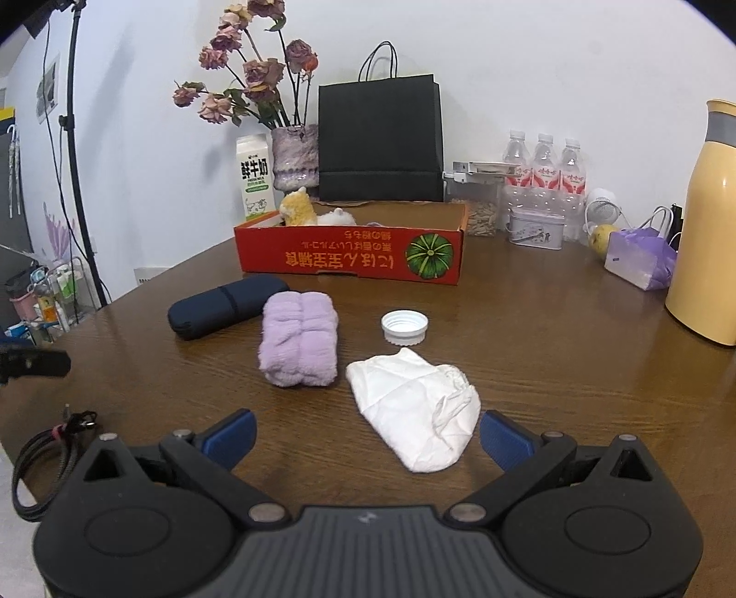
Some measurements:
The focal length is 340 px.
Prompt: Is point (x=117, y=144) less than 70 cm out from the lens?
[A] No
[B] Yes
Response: A

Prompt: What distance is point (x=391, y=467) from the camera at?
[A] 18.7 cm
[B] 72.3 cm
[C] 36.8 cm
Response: A

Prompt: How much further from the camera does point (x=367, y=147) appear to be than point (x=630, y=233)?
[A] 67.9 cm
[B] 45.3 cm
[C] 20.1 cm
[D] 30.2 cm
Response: C

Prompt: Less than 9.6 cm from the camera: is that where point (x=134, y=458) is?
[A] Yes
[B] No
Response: A

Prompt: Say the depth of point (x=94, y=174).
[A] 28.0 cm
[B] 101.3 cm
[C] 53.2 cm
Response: B

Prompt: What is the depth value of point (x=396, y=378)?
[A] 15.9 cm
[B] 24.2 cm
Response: B

